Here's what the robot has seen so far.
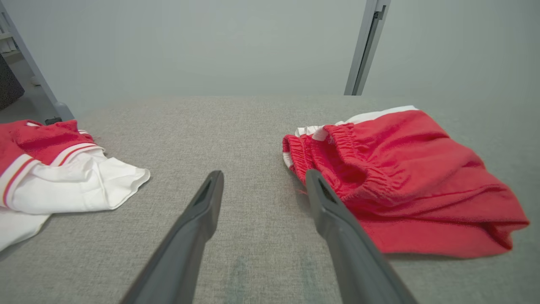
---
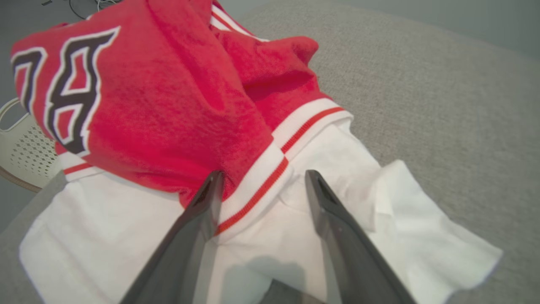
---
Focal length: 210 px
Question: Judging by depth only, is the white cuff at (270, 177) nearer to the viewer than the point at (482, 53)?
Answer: yep

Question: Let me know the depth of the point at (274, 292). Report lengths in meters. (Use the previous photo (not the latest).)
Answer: approximately 0.137 m

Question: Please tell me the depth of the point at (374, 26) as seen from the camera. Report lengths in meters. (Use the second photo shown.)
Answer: approximately 0.193 m

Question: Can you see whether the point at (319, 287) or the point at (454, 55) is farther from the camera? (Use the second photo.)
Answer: the point at (454, 55)

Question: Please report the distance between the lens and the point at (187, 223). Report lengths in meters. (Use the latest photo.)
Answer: approximately 0.074 m

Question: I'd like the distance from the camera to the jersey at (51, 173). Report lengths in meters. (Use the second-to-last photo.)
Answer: approximately 0.185 m

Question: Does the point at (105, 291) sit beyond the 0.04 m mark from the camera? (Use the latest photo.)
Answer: yep

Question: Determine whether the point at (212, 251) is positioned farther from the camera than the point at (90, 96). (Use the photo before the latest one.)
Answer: nope

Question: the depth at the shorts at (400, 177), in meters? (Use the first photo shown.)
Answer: approximately 0.137 m

